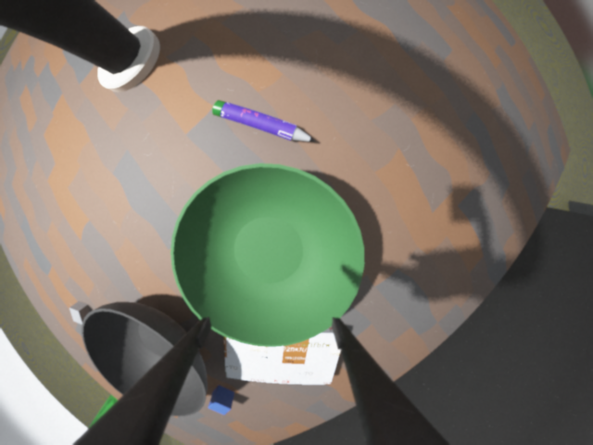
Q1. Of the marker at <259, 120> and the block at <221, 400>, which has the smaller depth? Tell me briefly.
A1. The marker is in front.

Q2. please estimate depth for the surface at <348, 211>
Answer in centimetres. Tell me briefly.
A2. I'd estimate 19.0 cm.

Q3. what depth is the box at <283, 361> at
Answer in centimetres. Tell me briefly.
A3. The camera is 25.0 cm from the box at <283, 361>.

